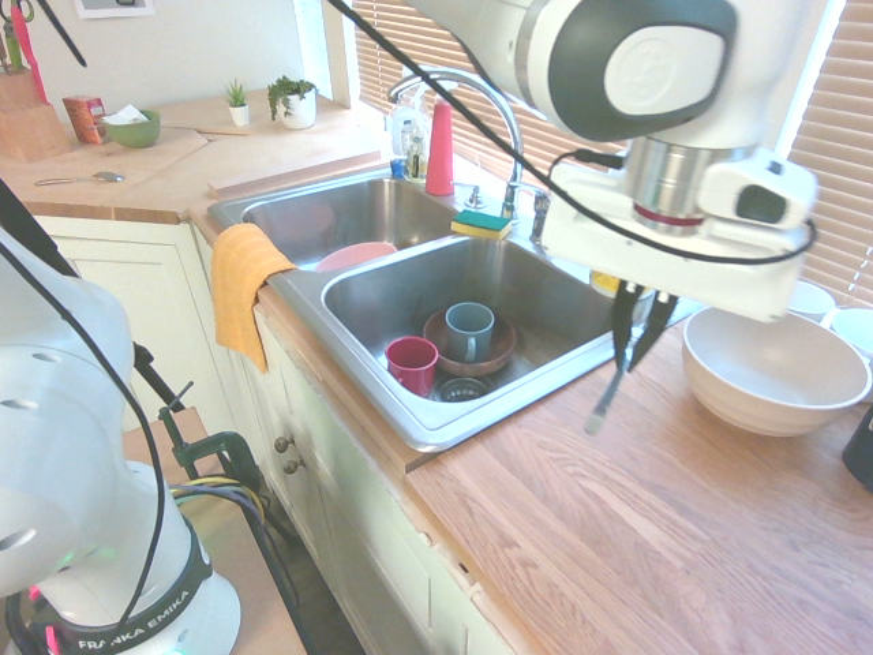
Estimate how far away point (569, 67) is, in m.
0.297
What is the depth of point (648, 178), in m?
0.383
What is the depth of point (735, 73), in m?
0.326
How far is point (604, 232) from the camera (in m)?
0.449
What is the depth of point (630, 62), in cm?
29.0
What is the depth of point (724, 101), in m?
0.338
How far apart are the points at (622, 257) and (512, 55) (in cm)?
18.8
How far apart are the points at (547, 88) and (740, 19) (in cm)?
11.0
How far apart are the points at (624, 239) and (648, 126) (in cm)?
13.9
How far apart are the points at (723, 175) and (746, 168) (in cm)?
1.9
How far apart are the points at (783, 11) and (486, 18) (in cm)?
18.0
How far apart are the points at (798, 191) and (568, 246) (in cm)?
17.3
